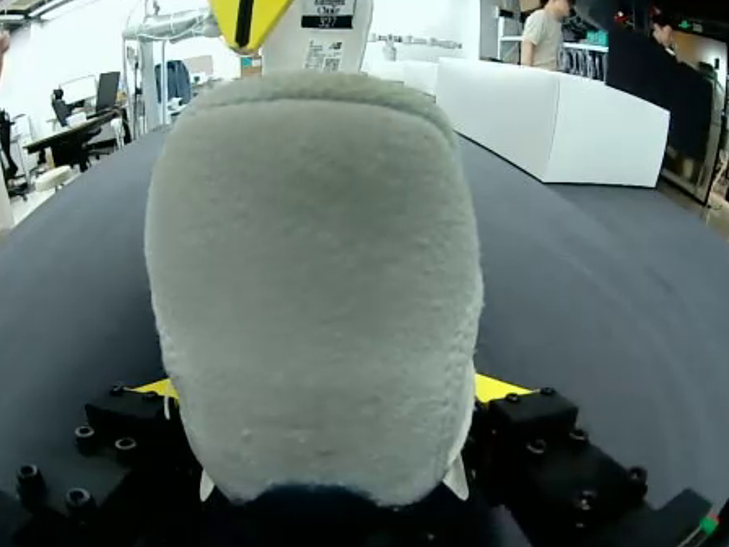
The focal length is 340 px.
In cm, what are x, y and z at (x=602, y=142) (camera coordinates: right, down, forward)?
(33.1, -16.8, 35.8)

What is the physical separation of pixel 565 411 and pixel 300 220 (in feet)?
0.247

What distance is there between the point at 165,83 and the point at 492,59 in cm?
384.9

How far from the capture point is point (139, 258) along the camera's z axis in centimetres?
21.5

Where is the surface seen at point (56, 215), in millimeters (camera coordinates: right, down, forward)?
(-360, -61, 275)

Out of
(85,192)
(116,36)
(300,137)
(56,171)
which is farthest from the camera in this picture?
(116,36)

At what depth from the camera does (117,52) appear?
117.10 inches

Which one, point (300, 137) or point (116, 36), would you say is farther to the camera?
point (116, 36)

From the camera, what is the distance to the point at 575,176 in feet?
1.258

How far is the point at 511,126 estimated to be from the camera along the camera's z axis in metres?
0.420

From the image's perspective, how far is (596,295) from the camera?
7.83 inches

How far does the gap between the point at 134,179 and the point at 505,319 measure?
0.442 metres

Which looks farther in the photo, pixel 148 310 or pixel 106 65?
pixel 106 65

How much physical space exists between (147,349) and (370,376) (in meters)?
0.148

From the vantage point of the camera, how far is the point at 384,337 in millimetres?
53

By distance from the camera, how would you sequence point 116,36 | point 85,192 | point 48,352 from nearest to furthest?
point 48,352, point 85,192, point 116,36

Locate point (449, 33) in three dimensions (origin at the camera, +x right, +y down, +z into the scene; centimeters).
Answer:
(122.7, -315.5, 364.3)

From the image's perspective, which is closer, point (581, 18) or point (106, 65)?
point (581, 18)

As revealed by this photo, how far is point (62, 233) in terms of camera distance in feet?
0.788

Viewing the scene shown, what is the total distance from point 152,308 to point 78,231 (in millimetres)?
176

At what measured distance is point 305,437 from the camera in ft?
0.182

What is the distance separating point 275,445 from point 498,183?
0.384m

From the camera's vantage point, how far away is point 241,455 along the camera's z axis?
56 millimetres
